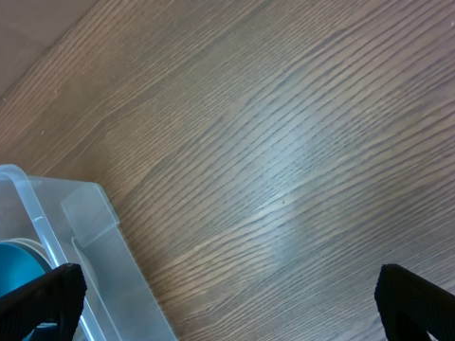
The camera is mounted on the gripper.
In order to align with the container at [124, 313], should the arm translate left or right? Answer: left
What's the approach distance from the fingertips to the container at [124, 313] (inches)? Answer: 8.9in
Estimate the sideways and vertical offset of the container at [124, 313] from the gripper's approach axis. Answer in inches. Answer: 5.5in left and 11.1in down
